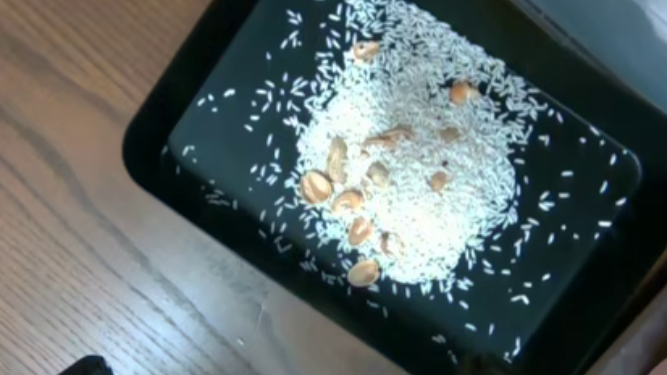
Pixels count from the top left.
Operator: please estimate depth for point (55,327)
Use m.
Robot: 0.314 m
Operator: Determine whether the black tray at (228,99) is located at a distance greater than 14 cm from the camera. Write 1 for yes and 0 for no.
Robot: 1
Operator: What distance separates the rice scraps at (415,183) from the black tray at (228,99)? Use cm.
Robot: 12.3 cm
